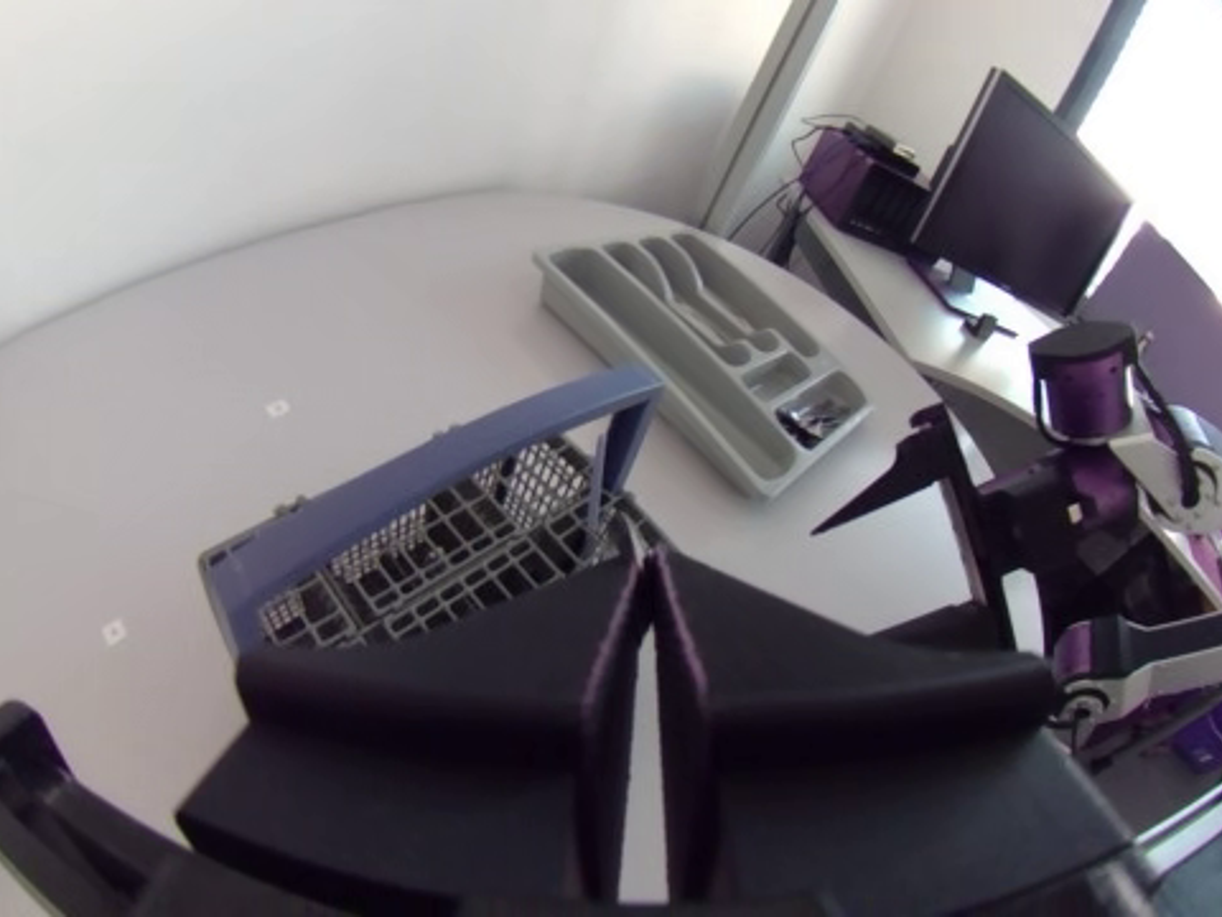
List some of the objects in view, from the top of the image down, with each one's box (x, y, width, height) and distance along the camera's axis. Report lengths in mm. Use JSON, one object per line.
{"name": "black computer monitor", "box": [911, 69, 219, 249], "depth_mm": 1073}
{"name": "gray cutlery tray", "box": [535, 232, 336, 267], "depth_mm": 637}
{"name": "dishwasher cutlery basket", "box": [199, 367, 465, 288], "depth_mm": 311}

